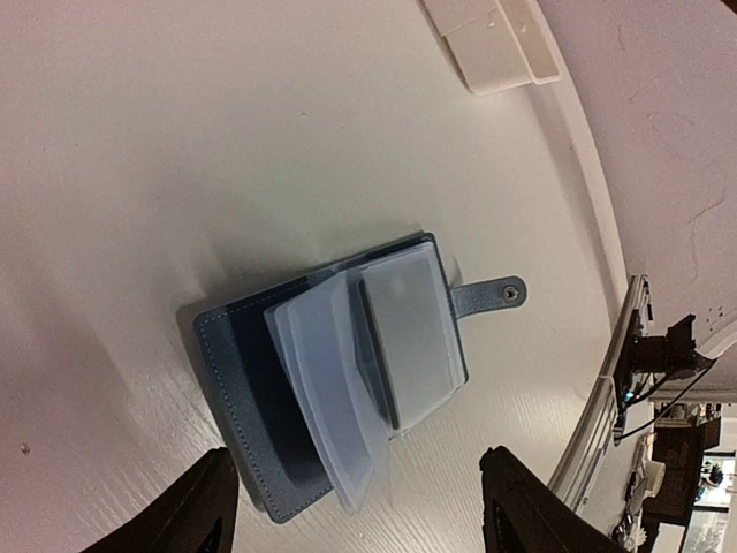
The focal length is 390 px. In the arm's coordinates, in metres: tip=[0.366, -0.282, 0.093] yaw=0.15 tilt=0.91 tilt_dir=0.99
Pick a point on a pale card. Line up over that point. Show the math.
Pale card: at (408, 323)
Where the gripper would land: (238, 423)
Offset right in the picture ≈ 0.097 m
Offset up in the picture ≈ 0.046 m
Picture right, in the arm's axes = (cos(yaw), sin(yaw)) = (cos(0.15), sin(0.15)) = (0.989, 0.149)
Picture up, in the arm's axes = (-sin(yaw), cos(yaw)) = (-0.149, 0.989)
Move = offset right · picture right + offset up · picture up = 0.097 · (0.989, 0.149) + 0.046 · (-0.149, 0.989) = (0.089, 0.060) m
New position = tip + move = (0.366, -0.282) + (0.089, 0.060) = (0.455, -0.222) m
Distance to move = √(0.089² + 0.060²) = 0.107 m
Lined up before the move (within 0.02 m)? 0.107 ≥ 0.02, so no
